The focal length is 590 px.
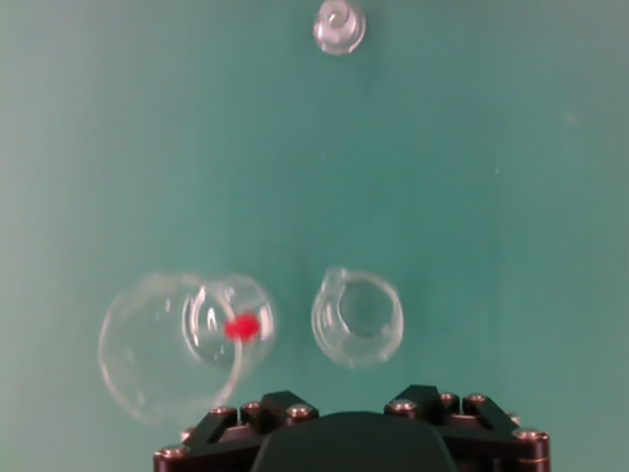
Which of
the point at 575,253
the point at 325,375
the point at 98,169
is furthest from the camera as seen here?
the point at 98,169

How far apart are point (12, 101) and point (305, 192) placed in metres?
0.250

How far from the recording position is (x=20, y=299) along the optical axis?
0.495 m

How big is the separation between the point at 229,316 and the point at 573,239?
26.1cm

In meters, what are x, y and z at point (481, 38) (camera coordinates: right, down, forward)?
(0.122, -0.144, 0.428)

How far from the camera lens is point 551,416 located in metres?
0.420

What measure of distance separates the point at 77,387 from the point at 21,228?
13.4 centimetres

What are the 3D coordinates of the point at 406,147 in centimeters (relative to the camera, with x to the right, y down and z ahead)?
(6.9, -6.6, 43.8)

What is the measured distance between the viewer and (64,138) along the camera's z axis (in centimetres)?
48.8

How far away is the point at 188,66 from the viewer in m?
0.469

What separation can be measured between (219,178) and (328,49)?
0.128 meters

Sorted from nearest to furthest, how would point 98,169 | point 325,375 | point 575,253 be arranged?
point 575,253 → point 325,375 → point 98,169

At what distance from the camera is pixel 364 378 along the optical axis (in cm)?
44.4

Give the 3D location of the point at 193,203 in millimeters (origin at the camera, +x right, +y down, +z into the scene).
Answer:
(-94, -25, 468)

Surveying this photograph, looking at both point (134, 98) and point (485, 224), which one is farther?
point (134, 98)

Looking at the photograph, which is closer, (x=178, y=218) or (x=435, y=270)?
(x=435, y=270)

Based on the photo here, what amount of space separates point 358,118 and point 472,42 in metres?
0.100

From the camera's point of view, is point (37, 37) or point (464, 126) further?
point (37, 37)

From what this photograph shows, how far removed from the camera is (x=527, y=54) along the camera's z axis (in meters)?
0.422

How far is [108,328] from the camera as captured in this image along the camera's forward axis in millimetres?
481

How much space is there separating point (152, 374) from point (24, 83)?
0.254 meters

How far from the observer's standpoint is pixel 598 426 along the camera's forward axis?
414 mm

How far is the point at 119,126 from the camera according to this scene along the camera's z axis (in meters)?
0.479
